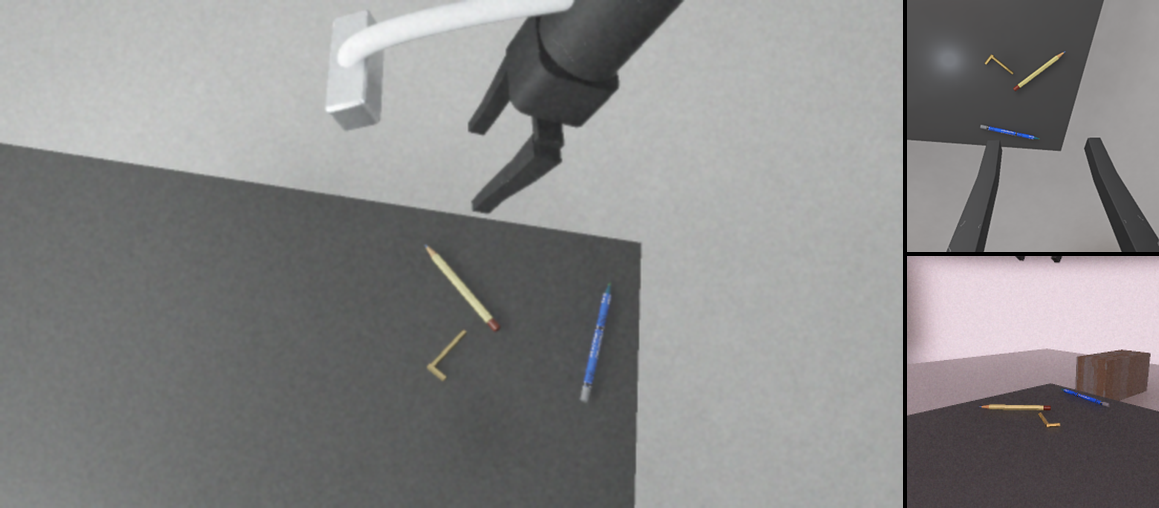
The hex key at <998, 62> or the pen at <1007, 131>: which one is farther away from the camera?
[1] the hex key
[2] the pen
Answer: 2
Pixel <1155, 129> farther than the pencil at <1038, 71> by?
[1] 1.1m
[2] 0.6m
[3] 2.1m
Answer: 1
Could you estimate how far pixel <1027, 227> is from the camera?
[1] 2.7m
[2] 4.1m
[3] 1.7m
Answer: 3
